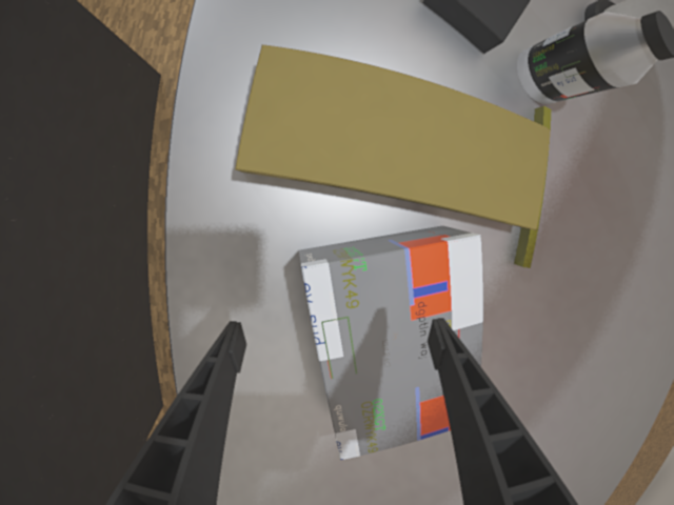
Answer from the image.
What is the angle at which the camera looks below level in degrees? 77°
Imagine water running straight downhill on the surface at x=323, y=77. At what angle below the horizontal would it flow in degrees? 0°
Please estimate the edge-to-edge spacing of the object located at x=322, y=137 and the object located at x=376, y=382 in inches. 0.5 in
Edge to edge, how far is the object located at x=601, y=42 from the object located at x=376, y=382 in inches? 5.5 in
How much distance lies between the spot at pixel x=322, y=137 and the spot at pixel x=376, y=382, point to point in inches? 5.8 in
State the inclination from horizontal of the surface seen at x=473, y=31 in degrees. 90°
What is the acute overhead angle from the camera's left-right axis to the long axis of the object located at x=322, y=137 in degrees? 10°
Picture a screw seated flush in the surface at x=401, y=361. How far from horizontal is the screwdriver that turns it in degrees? 90°
